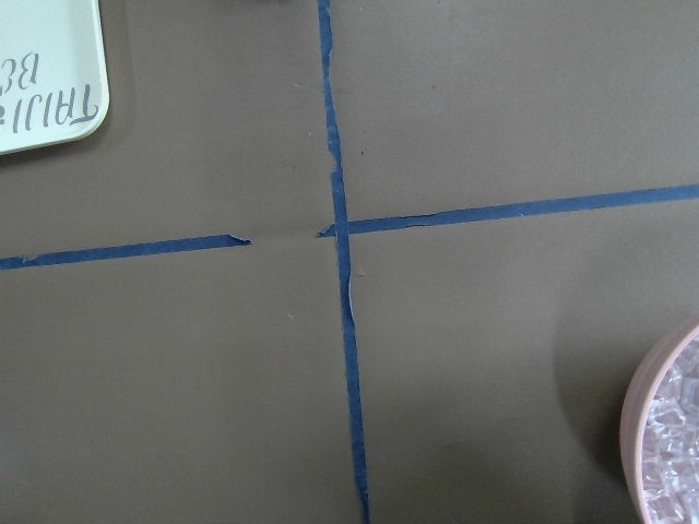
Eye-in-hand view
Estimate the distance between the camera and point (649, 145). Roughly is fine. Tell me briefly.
In camera coordinates, point (649, 145) has a depth of 15 inches.
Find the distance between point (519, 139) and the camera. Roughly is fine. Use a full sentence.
The distance between the camera and point (519, 139) comes out to 15 inches.
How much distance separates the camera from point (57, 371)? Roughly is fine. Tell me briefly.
Along the camera's viewing axis, point (57, 371) is 16 inches out.
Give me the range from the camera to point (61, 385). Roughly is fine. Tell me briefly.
The distance between the lens and point (61, 385) is 16 inches.
